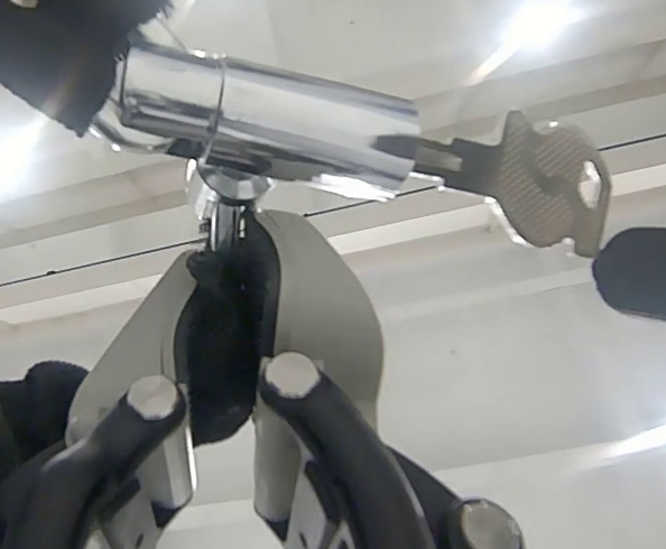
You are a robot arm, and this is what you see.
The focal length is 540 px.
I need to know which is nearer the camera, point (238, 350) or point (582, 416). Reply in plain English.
Between point (238, 350) and point (582, 416), the one closer to the camera is point (238, 350).

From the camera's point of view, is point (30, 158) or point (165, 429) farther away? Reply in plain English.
Measured from the camera, the farther of point (165, 429) and point (30, 158) is point (30, 158).

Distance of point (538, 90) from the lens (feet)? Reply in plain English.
Point (538, 90) appears at a camera distance of 12.6 ft.

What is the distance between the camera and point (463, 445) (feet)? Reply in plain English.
The z-distance from the camera to point (463, 445) is 12.2 ft.

